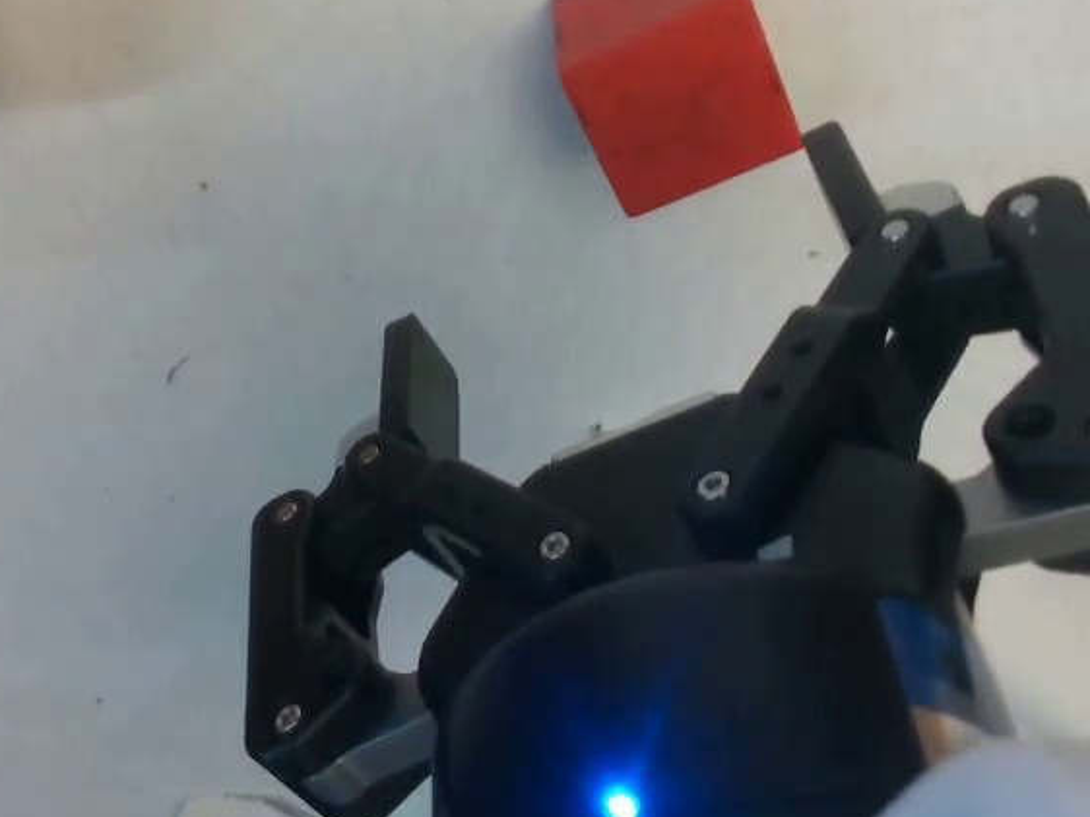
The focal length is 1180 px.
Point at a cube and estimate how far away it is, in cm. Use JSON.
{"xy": [681, 66], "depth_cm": 29.2}
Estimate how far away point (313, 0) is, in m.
0.338
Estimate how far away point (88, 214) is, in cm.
38.8
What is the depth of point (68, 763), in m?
0.606
